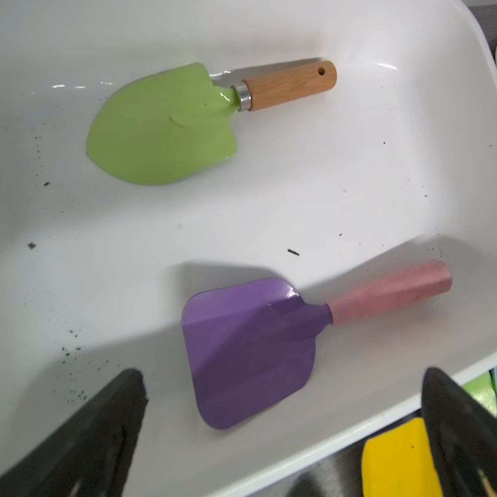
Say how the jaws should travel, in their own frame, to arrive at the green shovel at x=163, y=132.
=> Left by 0.074 m, then up by 0.046 m, then forward by 0.139 m
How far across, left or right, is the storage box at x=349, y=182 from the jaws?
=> Right by 0.060 m
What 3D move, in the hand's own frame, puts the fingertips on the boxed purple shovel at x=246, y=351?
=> Left by 0.019 m, then down by 0.070 m, then forward by 0.074 m
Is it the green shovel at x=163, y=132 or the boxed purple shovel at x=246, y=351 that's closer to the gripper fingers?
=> The boxed purple shovel
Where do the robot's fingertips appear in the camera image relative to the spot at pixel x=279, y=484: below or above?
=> Above
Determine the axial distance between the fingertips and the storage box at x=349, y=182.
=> 0.170 m
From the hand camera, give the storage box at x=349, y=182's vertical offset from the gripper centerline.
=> Up by 0.001 m
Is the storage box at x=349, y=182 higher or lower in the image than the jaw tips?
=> Higher
